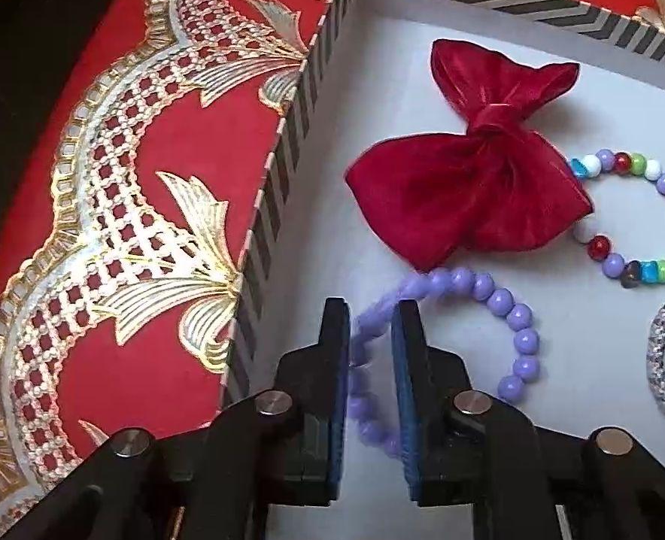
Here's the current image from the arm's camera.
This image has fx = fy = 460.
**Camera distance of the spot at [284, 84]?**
roughly 18.7 centimeters

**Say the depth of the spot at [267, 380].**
roughly 14.3 centimeters

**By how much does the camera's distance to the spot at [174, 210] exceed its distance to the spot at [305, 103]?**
roughly 2.3 centimeters

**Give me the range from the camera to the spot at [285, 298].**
roughly 15.2 centimeters

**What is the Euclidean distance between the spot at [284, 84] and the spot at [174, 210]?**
roughly 7.1 centimeters

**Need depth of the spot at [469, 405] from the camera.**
roughly 8.0 centimeters

